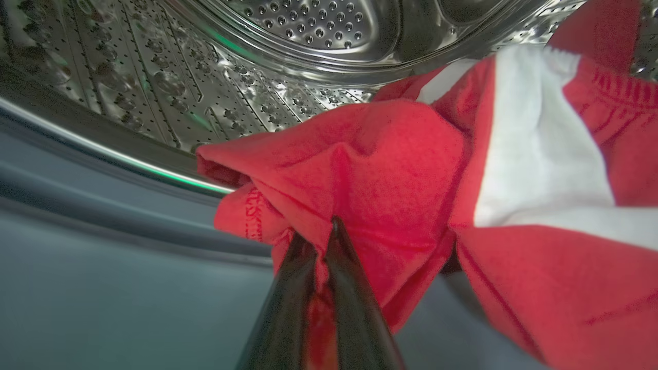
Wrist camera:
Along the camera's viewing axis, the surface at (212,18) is 28.1 centimeters out.
